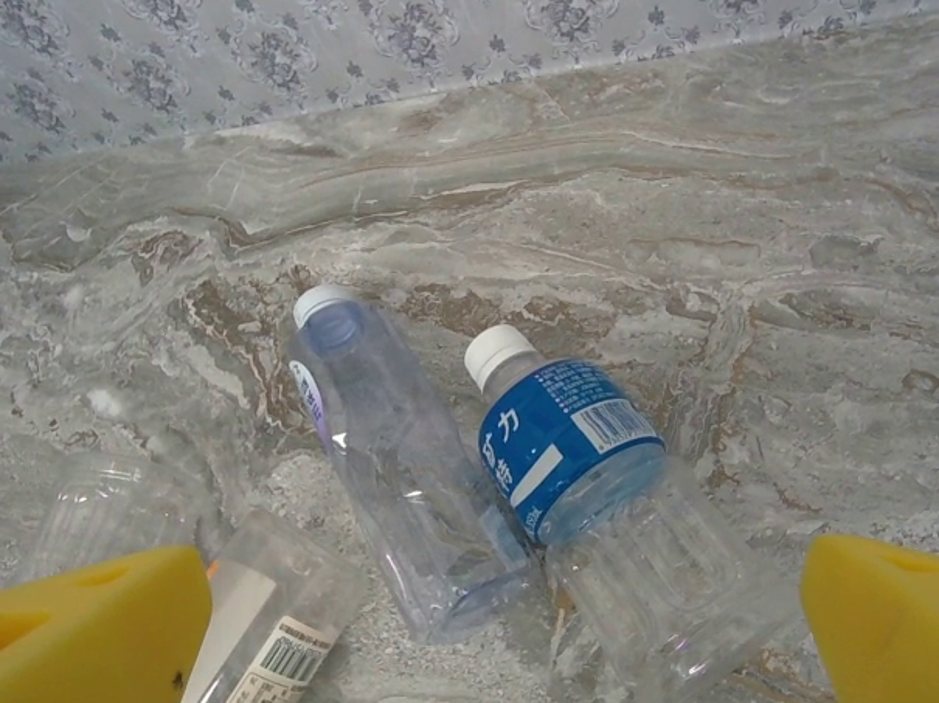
Operator: Robot self-check: advance 20 centimeters in gripper direction; still short of the blue-labelled bottle at (575, 450)? Write 1 for yes and 0 for no.
Robot: 0
Operator: How should the jaws travel relative to themselves to get to the barcode label at (286, 658)? Tell me briefly.
Robot: Head 7.8 centimeters to the left, 12.5 centimeters down and 7.8 centimeters forward.
Operator: Should you shift left or right to be lined up with the blue-labelled bottle at (575, 450)? Tell me briefly.
Robot: Pretty sure it's right.
